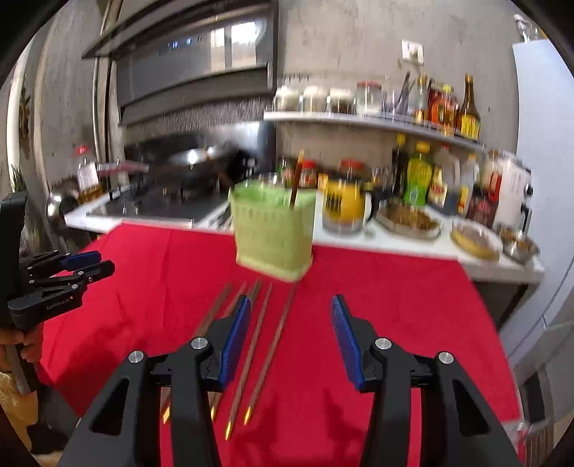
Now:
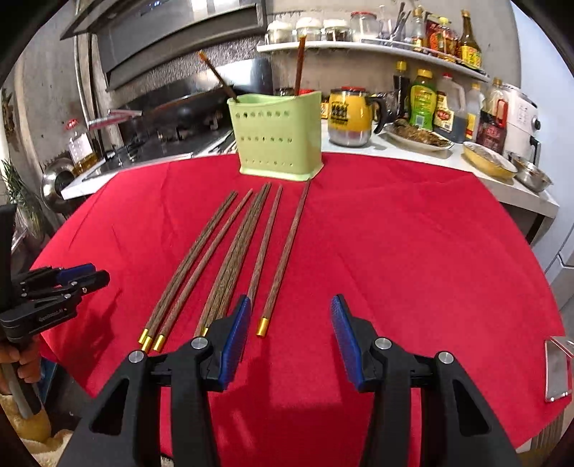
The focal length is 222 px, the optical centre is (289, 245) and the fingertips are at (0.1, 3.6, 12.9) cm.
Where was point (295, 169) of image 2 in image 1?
[286, 268]
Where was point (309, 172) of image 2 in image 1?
[299, 269]
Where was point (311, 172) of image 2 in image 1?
[300, 270]
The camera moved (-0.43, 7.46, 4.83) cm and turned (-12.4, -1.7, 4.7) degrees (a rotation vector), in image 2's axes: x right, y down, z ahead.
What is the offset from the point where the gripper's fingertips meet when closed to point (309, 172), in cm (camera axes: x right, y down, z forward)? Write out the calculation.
Same point in image 1: (299, 269)
Lens distortion: too large to triangulate
Depth by eye ≈ 33.5 cm
Right of the camera ≈ 3.2 cm
Down from the camera ≈ -11.6 cm
Offset = (right, down, depth) - fingertips = (3.2, -11.6, 33.5) - (0.1, 3.6, 12.9) = (3.1, -15.2, 20.6) cm
Between the fingers? no
